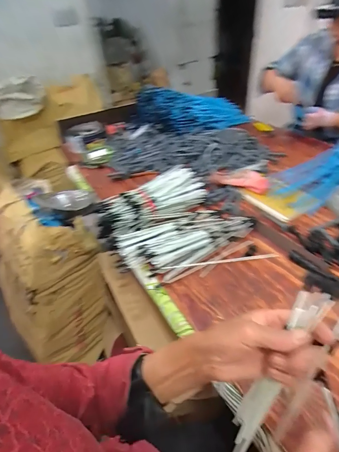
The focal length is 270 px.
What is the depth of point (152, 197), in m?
0.691
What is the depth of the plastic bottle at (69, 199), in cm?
98.1
